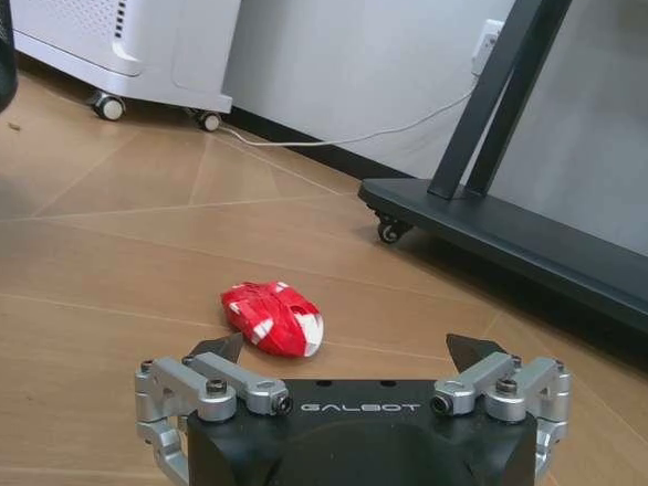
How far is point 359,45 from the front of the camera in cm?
110.3

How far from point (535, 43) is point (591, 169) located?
27.9 cm

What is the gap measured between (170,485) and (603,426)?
36.8 cm

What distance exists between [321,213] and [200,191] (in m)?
0.20

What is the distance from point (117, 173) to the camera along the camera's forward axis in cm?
61.7

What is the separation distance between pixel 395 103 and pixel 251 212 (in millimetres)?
601

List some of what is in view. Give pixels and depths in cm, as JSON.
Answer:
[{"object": "crumpled wrapper", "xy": [272, 318], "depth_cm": 32.2}, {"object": "wood floor", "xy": [87, 262], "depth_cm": 37.9}]

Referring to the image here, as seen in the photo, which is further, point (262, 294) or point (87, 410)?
point (262, 294)

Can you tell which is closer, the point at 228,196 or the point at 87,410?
the point at 87,410

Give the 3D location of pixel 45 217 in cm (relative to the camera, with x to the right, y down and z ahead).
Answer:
(-28.0, -2.6, 43.3)

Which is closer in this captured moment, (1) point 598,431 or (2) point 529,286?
(1) point 598,431

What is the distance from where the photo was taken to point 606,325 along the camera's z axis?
0.64 metres

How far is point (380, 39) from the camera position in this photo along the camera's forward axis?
1071mm

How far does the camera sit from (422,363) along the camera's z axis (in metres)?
0.39

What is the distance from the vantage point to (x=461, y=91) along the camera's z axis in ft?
3.22

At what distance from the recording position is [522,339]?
50.5 cm

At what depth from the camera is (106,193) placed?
1.763ft

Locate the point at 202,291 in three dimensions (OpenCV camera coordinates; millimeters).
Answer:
(-110, 44, 394)
